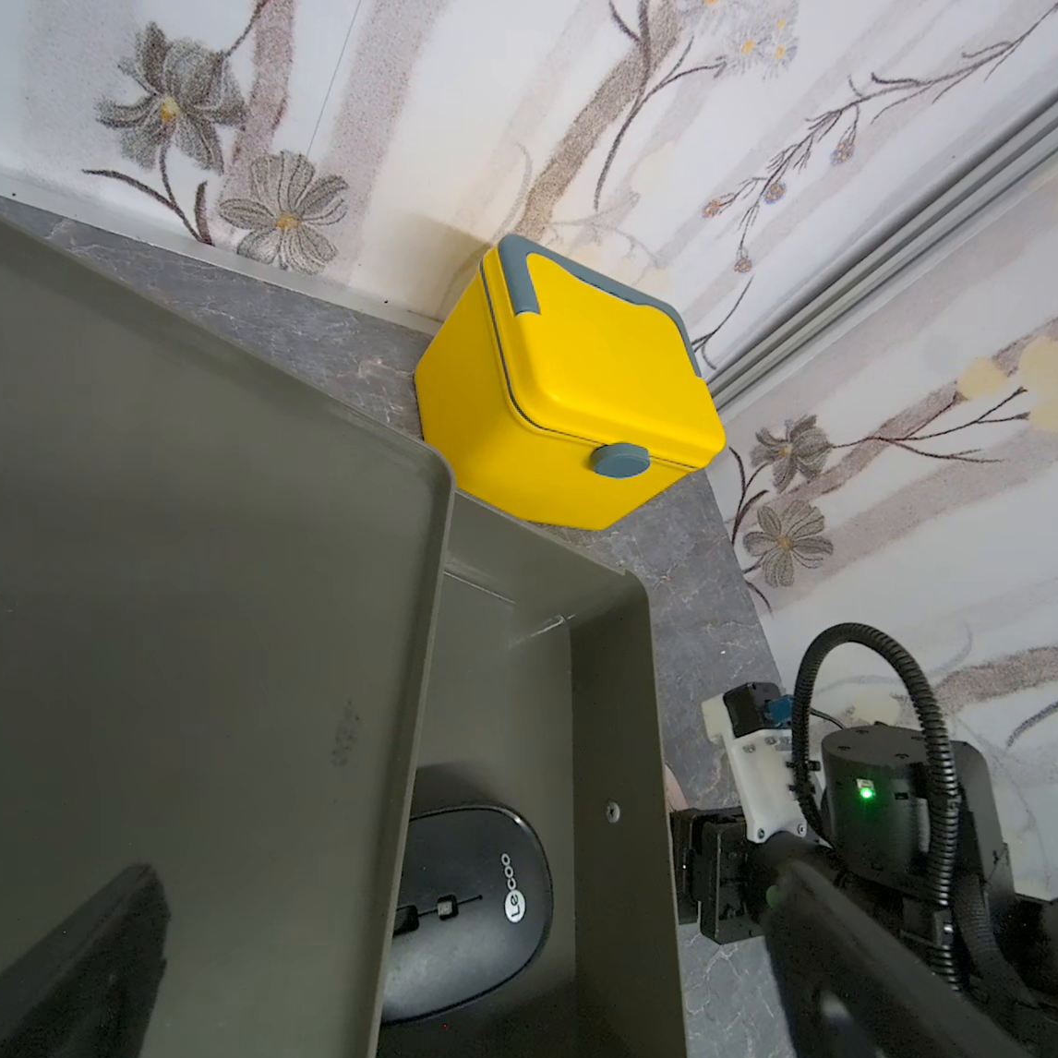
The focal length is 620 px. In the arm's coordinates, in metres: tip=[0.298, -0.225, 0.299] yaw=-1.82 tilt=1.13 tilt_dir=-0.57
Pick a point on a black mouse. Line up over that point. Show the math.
Black mouse: at (474, 894)
Going straight down, the gripper lands at: (280, 923)
Offset right in the picture ≈ 0.077 m
Offset up in the picture ≈ 0.010 m
Picture right, in the arm's axes = (cos(yaw), sin(yaw)) = (cos(-1.82), sin(-1.82)) = (-0.247, -0.969)
Picture up, in the arm's axes = (-sin(yaw), cos(yaw)) = (0.969, -0.247)
Move = offset right * picture right + offset up * picture up = 0.077 * (-0.247, -0.969) + 0.010 * (0.969, -0.247) = (-0.009, -0.077) m
Target = tip + move = (0.298, -0.225) + (-0.009, -0.077) = (0.289, -0.302) m
Length of the move = sqrt((-0.009)^2 + (-0.077)^2) = 0.078 m
Lined up already (within 0.02 m)? 0.078 >= 0.02, so no
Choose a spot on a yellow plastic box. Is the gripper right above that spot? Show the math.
Yellow plastic box: at (566, 398)
Going straight down, the gripper lands at: (280, 923)
Offset right in the picture ≈ 0.173 m
Offset up in the picture ≈ 0.298 m
Picture right, in the arm's axes = (cos(yaw), sin(yaw)) = (cos(-1.82), sin(-1.82)) = (-0.247, -0.969)
Picture up, in the arm's axes = (-sin(yaw), cos(yaw)) = (0.969, -0.247)
Move = offset right * picture right + offset up * picture up = 0.173 * (-0.247, -0.969) + 0.298 * (0.969, -0.247) = (0.246, -0.241) m
Target = tip + move = (0.298, -0.225) + (0.246, -0.241) = (0.544, -0.466) m
Length of the move = sqrt(0.246^2 + (-0.241)^2) = 0.344 m
Lined up (within 0.02 m)? 0.344 >= 0.02, so no
